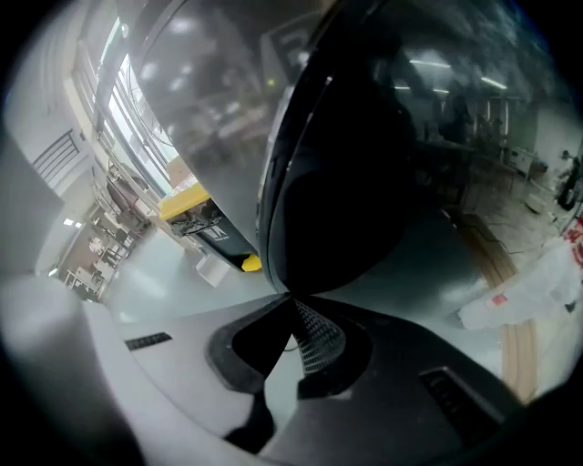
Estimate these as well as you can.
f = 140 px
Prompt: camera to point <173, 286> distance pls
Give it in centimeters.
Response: About 90.6 cm.

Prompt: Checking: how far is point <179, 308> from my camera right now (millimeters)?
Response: Maybe 748 mm.

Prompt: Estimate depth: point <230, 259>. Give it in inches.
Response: I'd say 27.7 in.

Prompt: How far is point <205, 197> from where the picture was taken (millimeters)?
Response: Maybe 366 mm.

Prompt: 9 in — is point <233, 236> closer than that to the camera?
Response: No.

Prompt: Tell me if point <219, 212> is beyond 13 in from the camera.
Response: Yes.

